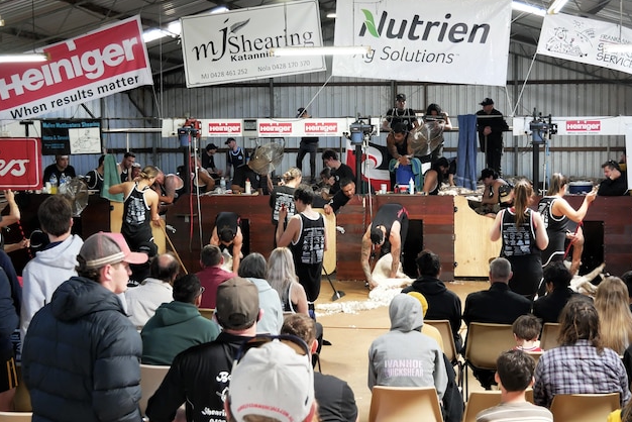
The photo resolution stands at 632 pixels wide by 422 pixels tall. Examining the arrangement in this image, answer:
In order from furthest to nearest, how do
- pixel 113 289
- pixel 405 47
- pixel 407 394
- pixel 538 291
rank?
pixel 405 47
pixel 538 291
pixel 407 394
pixel 113 289

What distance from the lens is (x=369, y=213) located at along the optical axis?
1044cm

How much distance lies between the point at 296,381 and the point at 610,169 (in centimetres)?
980

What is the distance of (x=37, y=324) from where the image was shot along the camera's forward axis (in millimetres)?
2806

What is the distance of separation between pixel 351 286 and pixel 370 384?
20.4ft

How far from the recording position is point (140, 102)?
74.3ft

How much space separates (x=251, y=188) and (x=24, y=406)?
9513 millimetres

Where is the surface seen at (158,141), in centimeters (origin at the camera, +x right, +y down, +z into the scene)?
(-467, -206, 2262)

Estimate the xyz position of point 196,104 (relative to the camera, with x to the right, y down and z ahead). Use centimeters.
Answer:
(-359, -321, 2285)

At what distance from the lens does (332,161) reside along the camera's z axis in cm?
1100

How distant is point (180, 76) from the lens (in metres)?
22.9

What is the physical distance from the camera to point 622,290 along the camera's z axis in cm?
471

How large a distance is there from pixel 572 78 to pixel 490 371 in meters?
17.3

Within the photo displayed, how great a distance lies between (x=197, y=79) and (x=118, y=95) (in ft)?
40.5

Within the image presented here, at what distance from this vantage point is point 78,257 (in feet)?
9.23

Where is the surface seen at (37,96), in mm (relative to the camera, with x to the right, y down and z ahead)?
(-3635, -1506, 10066)

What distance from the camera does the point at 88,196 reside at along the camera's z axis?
35.9ft

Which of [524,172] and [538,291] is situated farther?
[524,172]

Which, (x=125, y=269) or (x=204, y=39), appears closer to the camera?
(x=125, y=269)

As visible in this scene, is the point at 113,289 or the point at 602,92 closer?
the point at 113,289

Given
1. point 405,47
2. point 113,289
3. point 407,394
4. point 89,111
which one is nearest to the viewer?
point 113,289

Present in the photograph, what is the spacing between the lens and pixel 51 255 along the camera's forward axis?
4.05 meters

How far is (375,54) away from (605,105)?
13543mm
